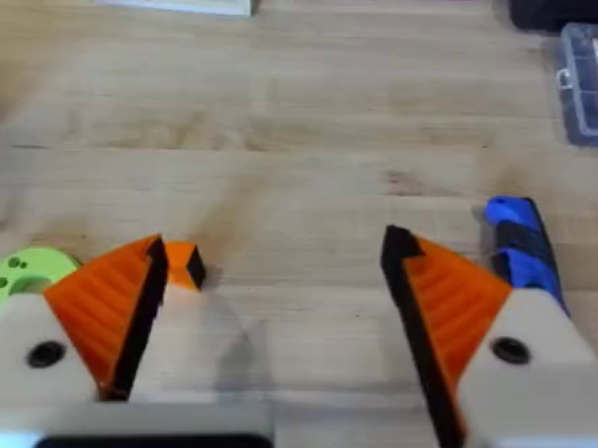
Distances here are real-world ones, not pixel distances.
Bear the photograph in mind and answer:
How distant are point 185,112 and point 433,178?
0.855ft

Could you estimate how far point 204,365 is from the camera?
420mm

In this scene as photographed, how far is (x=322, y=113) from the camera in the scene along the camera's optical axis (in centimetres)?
51.5

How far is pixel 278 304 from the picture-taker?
444 mm

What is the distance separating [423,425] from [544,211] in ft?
0.787

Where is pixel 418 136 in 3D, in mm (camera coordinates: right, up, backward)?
(122, 91, -516)

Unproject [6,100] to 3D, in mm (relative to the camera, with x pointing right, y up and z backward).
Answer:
(-304, 129, -489)

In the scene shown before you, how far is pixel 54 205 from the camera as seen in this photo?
1.493 ft

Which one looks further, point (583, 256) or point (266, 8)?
point (266, 8)

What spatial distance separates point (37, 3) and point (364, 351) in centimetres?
51.6

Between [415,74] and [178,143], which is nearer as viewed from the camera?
[178,143]

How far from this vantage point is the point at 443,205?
1.616ft

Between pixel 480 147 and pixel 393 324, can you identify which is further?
pixel 480 147

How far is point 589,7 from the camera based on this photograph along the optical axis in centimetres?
53.5

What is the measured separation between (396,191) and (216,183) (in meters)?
0.178

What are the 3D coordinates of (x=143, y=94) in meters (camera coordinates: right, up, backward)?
(-0.164, 0.136, -0.505)

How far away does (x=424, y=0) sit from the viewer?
1.894 feet

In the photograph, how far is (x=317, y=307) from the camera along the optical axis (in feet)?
1.464

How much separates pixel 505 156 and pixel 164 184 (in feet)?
1.133

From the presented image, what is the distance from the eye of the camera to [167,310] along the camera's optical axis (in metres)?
0.432

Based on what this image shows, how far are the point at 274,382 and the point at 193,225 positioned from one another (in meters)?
0.161
